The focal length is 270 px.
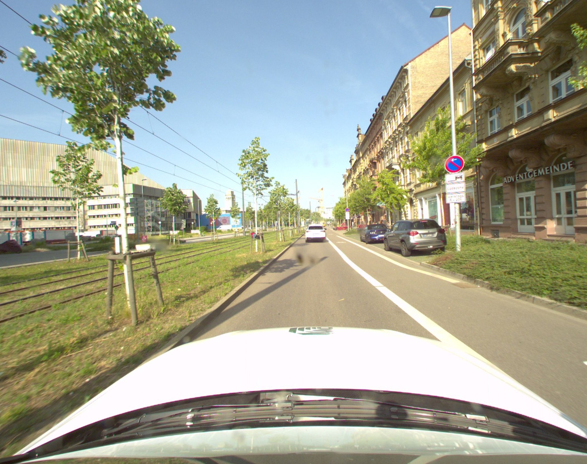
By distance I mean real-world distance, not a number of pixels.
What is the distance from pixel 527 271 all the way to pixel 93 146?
336 inches

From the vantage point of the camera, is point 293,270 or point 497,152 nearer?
point 293,270

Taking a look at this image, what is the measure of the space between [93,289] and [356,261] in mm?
8691

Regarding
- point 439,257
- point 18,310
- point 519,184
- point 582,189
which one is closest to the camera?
point 18,310

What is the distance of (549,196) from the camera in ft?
40.7

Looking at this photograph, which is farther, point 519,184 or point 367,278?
point 519,184

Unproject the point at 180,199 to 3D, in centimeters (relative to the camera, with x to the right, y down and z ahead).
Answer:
(-1015, -295, 2472)

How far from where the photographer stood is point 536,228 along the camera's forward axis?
13073 millimetres

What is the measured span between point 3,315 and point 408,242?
12051 millimetres

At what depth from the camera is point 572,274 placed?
15.4ft

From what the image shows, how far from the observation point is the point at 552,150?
11.8 metres

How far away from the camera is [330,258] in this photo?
1196cm

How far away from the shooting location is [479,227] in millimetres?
17889

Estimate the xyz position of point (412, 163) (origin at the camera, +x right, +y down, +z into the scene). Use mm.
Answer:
(6298, -3522, 13702)

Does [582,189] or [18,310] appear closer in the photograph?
[18,310]

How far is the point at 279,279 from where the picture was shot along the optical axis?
302 inches

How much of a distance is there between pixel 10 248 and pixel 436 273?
3903 centimetres

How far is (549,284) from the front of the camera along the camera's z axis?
15.9ft

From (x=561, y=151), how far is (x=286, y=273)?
14.0 metres

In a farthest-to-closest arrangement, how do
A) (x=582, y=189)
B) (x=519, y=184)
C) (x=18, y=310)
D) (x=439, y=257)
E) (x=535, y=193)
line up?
(x=519, y=184) > (x=535, y=193) > (x=582, y=189) > (x=439, y=257) > (x=18, y=310)

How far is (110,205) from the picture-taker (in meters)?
82.1

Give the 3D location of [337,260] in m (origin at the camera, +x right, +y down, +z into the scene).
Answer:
(1.86, 1.16, 11.13)

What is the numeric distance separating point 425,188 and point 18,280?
2889cm
